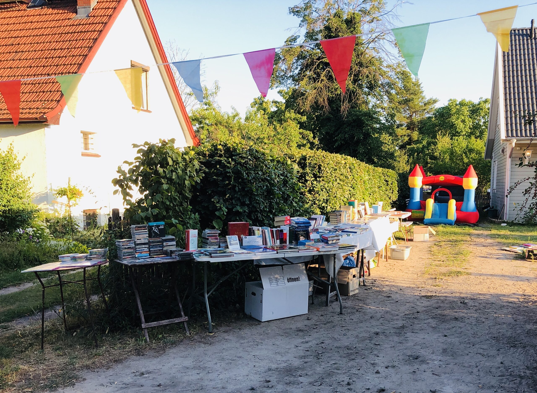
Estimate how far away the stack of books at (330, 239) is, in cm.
593.4
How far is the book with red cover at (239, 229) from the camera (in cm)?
560.2
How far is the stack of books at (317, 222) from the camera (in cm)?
714.1
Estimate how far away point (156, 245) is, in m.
4.89
